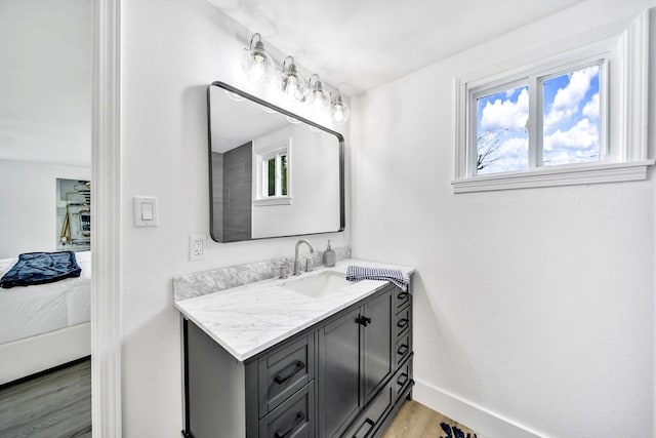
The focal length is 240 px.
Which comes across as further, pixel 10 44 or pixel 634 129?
pixel 10 44

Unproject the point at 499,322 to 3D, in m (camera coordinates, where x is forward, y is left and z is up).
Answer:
(1.42, -1.01, -0.61)

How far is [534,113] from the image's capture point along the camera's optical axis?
4.54 ft

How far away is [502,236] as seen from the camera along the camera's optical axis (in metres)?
1.41

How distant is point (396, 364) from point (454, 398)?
0.45 m

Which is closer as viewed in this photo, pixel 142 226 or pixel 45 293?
pixel 142 226

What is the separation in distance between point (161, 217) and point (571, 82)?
218 cm

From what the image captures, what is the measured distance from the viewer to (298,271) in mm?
1585

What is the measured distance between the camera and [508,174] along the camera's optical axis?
1.36 metres

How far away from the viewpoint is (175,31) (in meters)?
1.12

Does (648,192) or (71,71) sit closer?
(648,192)

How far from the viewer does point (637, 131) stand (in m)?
1.05

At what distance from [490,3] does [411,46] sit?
421mm

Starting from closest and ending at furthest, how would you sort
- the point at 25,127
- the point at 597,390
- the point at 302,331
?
the point at 302,331 < the point at 597,390 < the point at 25,127

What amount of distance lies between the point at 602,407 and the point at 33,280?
376 centimetres

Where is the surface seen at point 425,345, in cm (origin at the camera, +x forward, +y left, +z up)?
(170, -69, -88)

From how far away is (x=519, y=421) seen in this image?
4.49 feet

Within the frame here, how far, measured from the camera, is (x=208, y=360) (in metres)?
0.94

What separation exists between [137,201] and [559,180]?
197cm

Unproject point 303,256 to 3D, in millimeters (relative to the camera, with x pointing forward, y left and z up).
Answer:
(1695, 168, -265)

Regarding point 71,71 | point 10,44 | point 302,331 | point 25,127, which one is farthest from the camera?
point 25,127

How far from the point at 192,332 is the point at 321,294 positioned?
0.80 meters

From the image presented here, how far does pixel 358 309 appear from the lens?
47.5 inches
